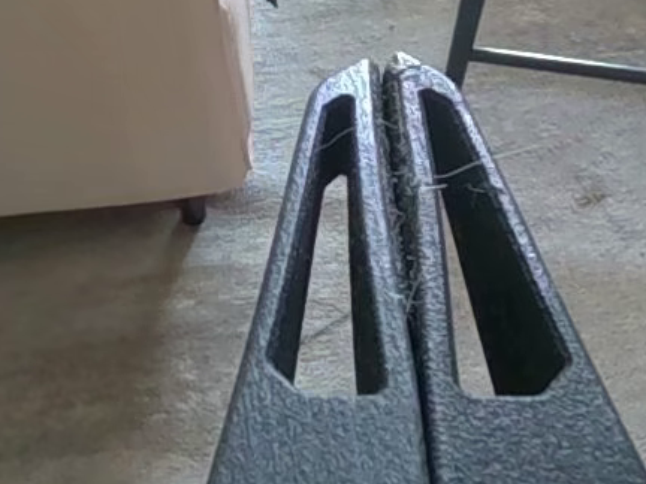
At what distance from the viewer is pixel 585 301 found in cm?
124.1

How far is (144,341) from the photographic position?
124.8 centimetres

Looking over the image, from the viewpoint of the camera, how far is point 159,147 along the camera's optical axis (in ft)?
3.668

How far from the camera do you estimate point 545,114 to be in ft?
4.636

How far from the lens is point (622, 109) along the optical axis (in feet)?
4.610

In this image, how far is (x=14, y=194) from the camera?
1167 millimetres

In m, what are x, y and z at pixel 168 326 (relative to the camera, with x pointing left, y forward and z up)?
(0.203, 1.260, -0.108)

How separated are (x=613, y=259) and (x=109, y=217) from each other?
2.260 feet

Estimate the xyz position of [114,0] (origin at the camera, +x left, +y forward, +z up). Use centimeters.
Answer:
(20.7, 92.2, 23.7)

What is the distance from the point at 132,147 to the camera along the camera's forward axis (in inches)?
43.83

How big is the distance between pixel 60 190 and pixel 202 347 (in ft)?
0.878

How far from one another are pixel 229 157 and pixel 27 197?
255 millimetres

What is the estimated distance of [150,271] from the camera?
4.280ft

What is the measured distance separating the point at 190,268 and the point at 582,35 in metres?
0.715

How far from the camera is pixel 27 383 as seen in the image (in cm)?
122.8

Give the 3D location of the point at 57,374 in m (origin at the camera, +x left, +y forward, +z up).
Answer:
(0.338, 1.233, -0.166)
